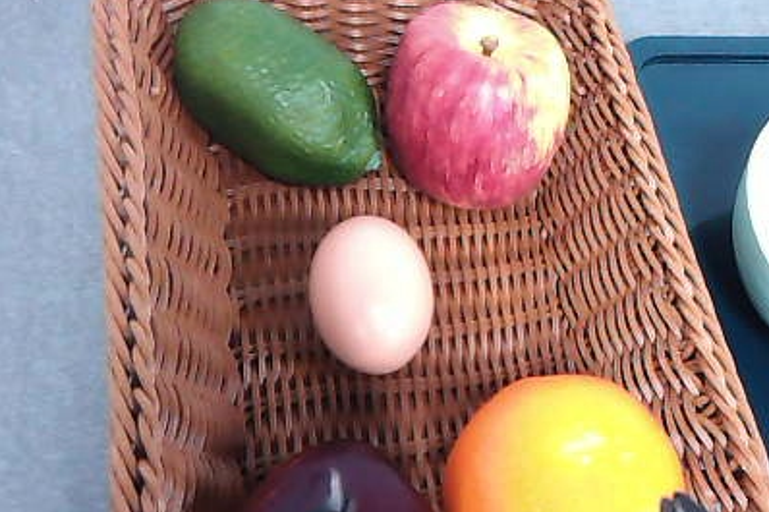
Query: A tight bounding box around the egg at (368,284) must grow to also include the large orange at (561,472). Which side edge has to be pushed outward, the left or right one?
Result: Right
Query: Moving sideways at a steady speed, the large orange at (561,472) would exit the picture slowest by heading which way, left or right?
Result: Left
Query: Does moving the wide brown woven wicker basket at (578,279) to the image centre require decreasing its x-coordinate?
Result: Yes
